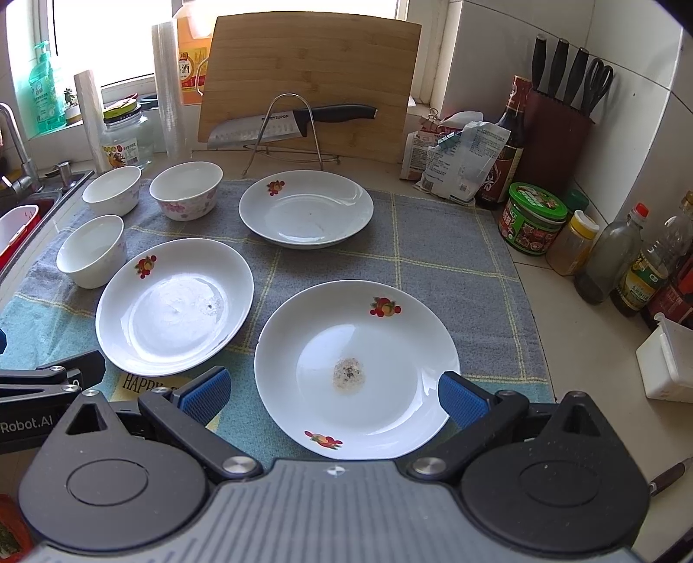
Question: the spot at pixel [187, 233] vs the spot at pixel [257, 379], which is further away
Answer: the spot at pixel [187, 233]

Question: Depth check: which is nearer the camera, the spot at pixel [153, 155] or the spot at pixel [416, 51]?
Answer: the spot at pixel [416, 51]

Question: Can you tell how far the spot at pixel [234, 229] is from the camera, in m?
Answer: ~0.423 m

